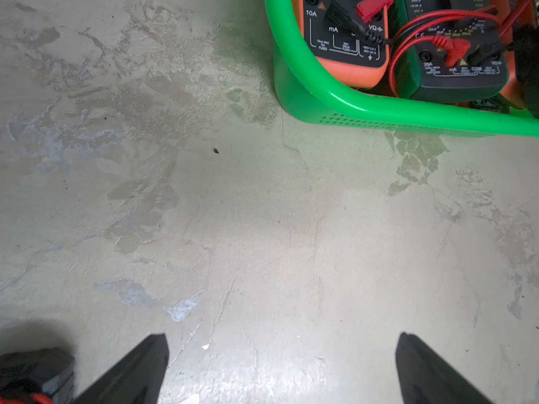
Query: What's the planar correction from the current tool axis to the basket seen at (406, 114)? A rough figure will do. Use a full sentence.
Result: The alignment correction needed for the basket seen at (406, 114) in gripper coordinates is 81 millimetres to the right and 69 millimetres up.
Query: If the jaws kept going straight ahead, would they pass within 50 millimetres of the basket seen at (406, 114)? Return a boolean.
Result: False
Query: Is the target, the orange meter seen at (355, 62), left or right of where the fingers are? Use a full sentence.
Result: With respect to the fingers, the orange meter seen at (355, 62) is located on the right.
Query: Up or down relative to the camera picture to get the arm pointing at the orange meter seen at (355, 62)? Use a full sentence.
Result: In image space, the end effector points at the orange meter seen at (355, 62) after moving up.
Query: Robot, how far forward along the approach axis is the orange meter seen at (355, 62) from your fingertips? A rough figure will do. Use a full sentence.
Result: The axial distance from the jaws to the orange meter seen at (355, 62) is 135 millimetres.
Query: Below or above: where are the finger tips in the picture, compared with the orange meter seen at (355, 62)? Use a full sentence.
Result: In the picture, the finger tips are below the orange meter seen at (355, 62).
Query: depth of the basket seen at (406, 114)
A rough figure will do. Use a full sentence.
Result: Measured from the camera, the basket seen at (406, 114) is 163 millimetres away.
